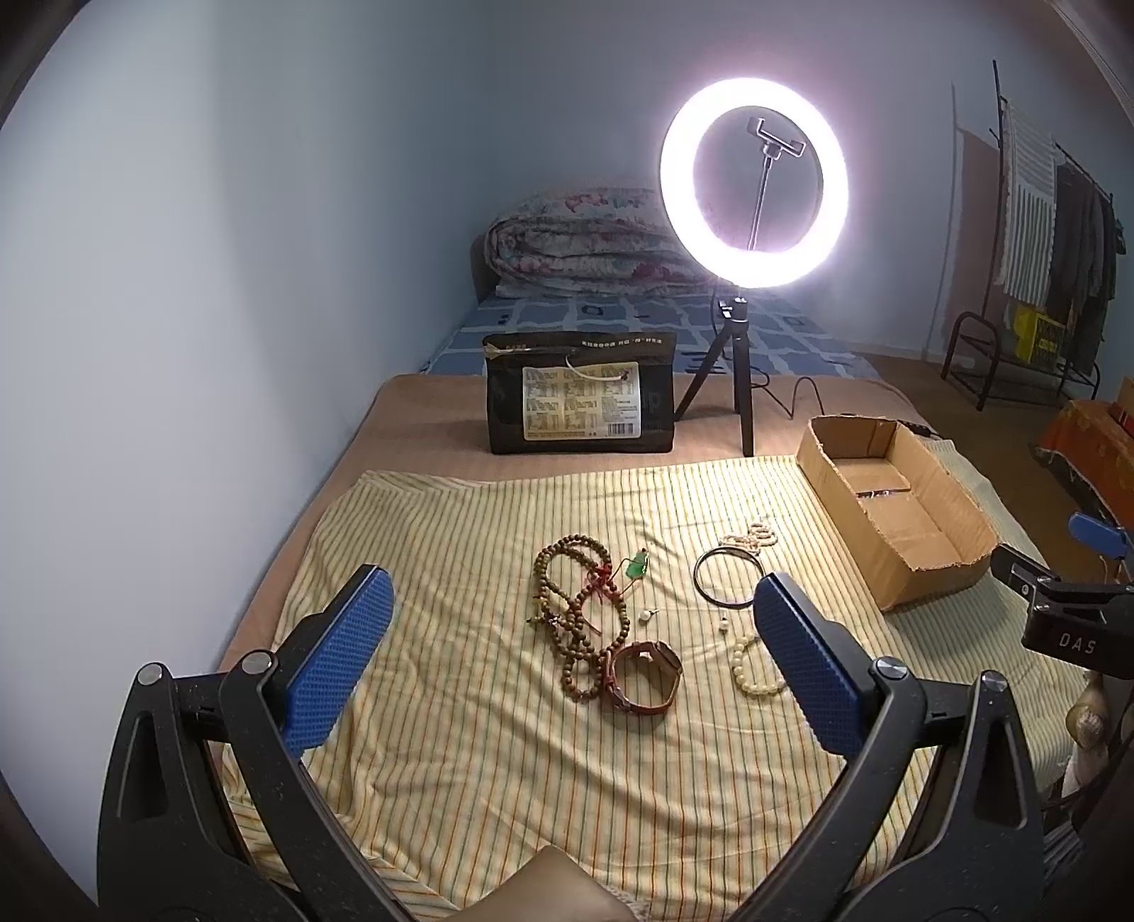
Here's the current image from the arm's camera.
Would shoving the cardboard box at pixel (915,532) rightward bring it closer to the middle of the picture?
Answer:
No
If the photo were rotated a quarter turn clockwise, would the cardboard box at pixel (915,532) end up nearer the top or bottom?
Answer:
Bottom
